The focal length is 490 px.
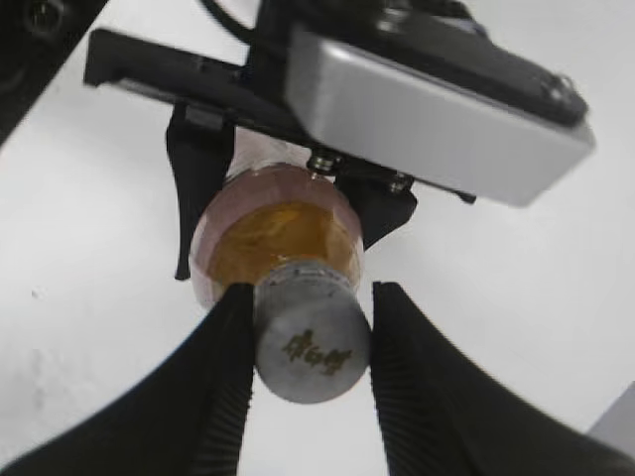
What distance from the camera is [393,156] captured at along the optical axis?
10.8 centimetres

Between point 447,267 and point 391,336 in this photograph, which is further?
point 447,267

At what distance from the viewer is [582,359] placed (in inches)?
17.69

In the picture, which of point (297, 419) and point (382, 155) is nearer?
point (382, 155)

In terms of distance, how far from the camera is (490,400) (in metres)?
0.072

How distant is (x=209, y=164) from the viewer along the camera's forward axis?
16.9 cm

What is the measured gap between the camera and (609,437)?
18.84 inches

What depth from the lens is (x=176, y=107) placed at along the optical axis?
17.4 cm

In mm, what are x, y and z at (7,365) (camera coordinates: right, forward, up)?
(-200, 314, -94)

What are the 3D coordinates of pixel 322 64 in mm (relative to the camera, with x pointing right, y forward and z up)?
(1, 95, 30)

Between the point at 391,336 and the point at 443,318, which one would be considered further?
the point at 443,318

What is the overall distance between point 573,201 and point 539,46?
0.129 m

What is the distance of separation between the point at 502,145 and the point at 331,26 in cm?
4.4

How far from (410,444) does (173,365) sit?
41mm

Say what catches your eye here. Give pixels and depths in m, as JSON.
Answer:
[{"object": "cap", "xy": [311, 341], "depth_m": 0.109}]

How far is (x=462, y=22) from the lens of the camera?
0.128 m

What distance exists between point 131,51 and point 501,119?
121mm

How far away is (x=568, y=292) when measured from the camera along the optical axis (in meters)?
0.425
